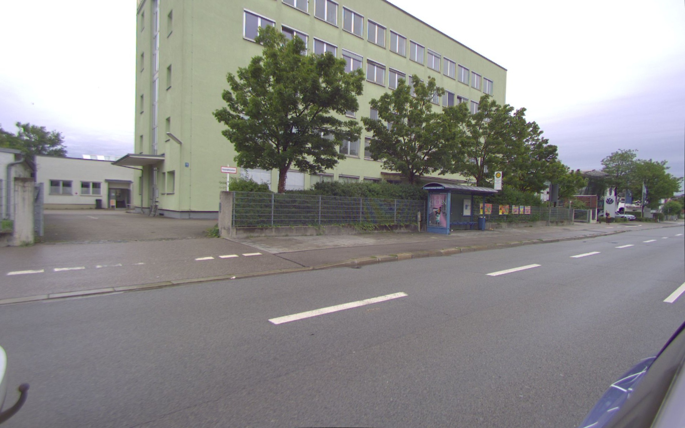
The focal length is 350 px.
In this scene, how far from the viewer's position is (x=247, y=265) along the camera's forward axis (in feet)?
28.8

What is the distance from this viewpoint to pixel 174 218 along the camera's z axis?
2027cm

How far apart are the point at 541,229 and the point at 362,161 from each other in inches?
570

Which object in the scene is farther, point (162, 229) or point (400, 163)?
point (400, 163)

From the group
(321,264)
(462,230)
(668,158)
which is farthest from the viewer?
(668,158)

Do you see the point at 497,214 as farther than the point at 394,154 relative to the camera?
Yes

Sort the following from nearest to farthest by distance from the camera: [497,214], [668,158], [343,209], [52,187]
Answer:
[343,209] → [497,214] → [52,187] → [668,158]

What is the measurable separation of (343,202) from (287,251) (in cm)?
613

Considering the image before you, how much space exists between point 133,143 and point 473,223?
2942 cm

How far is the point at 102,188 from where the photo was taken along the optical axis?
39.2m

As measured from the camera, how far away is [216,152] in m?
22.3

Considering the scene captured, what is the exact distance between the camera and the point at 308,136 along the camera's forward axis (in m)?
13.8

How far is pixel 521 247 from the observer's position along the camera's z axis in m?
15.0

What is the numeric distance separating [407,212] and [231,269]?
1270 centimetres

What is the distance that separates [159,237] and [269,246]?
12.1 feet

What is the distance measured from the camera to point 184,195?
21.1 m

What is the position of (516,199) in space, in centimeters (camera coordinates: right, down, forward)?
(1374, -75, 2722)

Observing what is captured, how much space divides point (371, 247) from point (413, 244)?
226 centimetres

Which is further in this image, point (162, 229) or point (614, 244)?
point (614, 244)

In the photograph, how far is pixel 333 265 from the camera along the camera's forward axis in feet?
31.3

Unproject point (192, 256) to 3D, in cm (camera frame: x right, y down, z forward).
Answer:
(-384, 120, 937)

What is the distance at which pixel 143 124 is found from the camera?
2898cm

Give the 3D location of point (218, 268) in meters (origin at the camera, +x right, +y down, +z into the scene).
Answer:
(-2.83, 1.32, 8.39)
